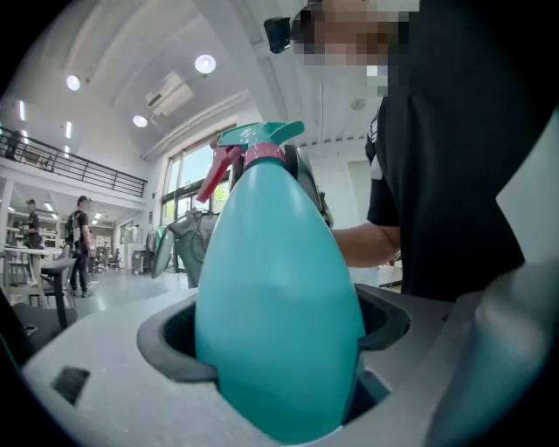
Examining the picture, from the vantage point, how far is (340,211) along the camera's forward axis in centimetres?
237.4

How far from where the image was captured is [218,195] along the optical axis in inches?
138.82

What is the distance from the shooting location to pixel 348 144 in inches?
93.31

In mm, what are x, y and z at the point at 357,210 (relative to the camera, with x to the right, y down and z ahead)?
(1510, -229, 2341)

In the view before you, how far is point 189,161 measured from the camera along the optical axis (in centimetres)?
387.9

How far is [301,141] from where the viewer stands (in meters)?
2.198

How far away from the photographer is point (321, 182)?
8.153ft

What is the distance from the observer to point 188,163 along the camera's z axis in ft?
12.723

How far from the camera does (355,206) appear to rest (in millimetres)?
2338

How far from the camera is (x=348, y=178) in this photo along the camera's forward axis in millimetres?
2394
